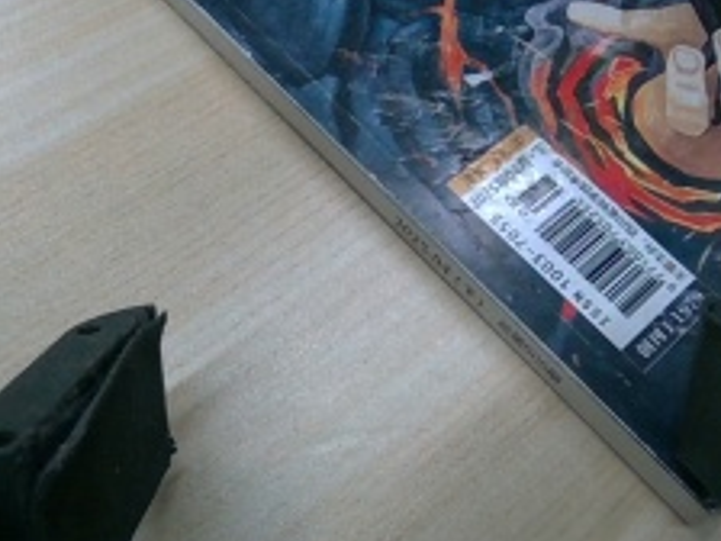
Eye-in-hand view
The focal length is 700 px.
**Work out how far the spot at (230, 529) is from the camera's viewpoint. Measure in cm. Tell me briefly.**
The camera is 10.1 cm from the spot at (230, 529).

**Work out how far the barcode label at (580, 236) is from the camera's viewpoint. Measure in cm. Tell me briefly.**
The camera is 11.4 cm from the barcode label at (580, 236).

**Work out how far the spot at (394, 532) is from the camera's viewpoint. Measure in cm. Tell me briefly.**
The camera is 10.1 cm from the spot at (394, 532).

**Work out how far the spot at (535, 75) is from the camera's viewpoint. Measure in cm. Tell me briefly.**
The camera is 12.9 cm from the spot at (535, 75).

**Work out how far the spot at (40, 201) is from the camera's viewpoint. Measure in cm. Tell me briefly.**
The camera is 12.4 cm from the spot at (40, 201).

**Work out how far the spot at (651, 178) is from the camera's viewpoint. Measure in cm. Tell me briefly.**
The camera is 12.0 cm from the spot at (651, 178).

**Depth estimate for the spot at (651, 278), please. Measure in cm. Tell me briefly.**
11.1 cm, roughly.

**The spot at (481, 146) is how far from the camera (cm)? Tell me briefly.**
Around 12.2 cm.

